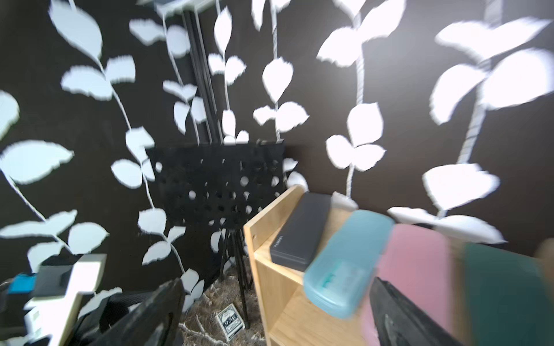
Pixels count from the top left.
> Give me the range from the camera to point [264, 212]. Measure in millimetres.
Roughly 362mm
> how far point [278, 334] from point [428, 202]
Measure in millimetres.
Roughly 439mm
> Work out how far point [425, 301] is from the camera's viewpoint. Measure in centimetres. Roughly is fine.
Roughly 22cm
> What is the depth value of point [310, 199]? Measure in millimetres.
Roughly 434mm
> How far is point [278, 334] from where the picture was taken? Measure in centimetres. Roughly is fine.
Roughly 43cm
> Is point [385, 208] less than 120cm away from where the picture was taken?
Yes
